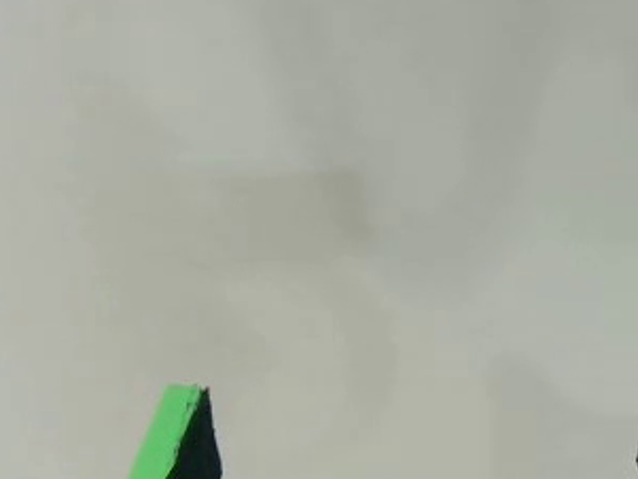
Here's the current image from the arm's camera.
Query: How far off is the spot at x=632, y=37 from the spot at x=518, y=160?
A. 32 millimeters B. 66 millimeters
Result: B.
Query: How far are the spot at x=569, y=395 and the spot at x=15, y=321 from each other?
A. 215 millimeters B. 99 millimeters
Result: A.
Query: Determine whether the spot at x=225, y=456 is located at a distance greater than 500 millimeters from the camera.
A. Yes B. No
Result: B.
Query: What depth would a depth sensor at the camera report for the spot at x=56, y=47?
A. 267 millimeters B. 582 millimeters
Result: A.
